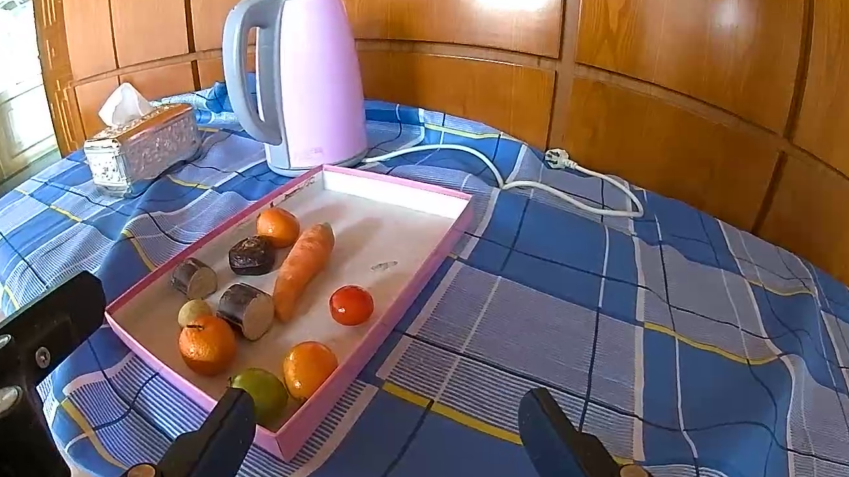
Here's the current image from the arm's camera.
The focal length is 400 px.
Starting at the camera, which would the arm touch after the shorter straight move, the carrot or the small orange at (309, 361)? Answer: The small orange
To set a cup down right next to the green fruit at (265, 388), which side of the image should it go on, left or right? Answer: Left
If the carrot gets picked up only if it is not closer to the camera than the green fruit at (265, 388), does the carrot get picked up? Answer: Yes
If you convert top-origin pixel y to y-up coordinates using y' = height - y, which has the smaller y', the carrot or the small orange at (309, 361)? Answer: The small orange
